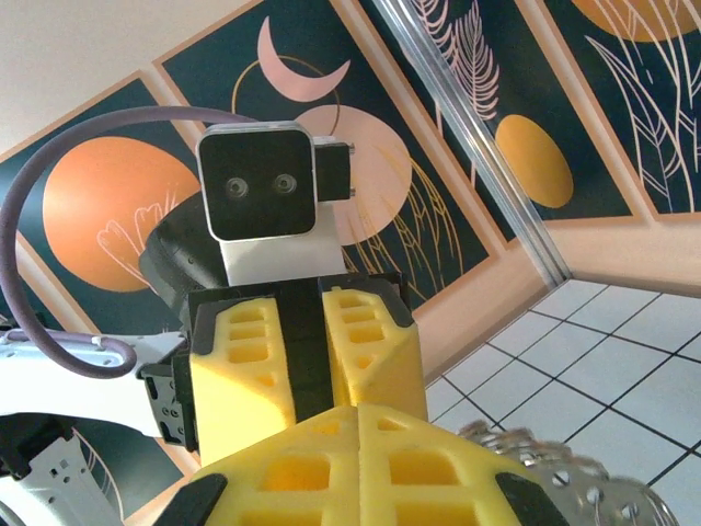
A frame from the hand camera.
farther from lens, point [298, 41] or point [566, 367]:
point [298, 41]
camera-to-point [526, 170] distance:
75.7 cm
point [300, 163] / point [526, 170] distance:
68.7 cm
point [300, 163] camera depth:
16.9 cm
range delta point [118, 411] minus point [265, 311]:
15.6 cm
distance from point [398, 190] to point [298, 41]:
31.4 cm
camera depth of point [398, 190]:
80.3 cm
